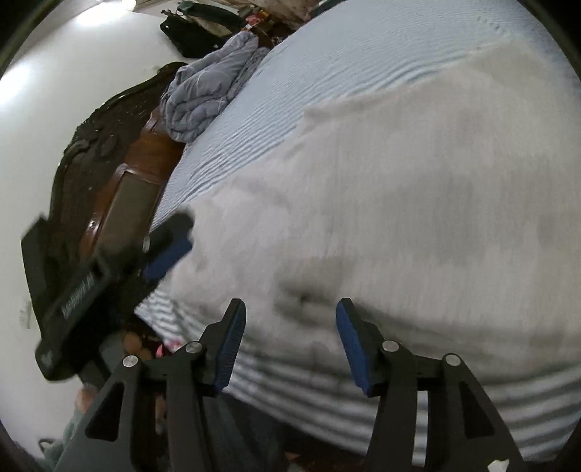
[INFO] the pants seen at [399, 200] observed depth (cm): 13.5
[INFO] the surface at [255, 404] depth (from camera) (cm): 16.2
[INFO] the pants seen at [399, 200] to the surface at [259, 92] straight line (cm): 60.0
